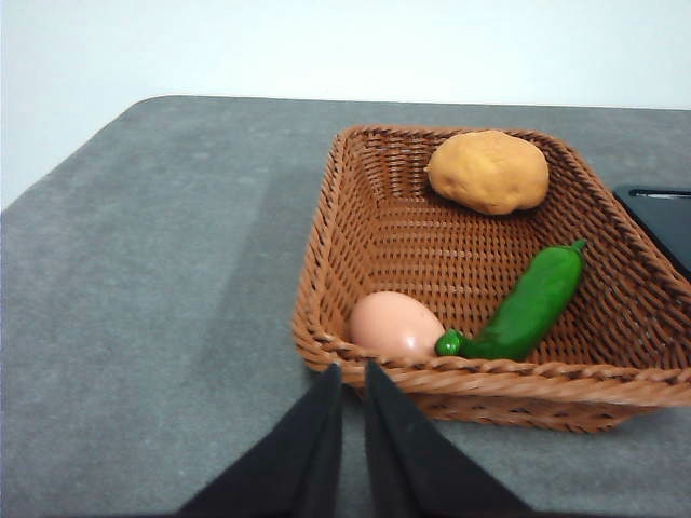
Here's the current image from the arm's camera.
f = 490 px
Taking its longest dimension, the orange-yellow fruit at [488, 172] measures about 3.7 inches.
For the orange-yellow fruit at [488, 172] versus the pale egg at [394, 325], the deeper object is the orange-yellow fruit.
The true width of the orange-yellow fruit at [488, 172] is 2.6 inches.
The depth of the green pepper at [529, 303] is 10.8 inches.
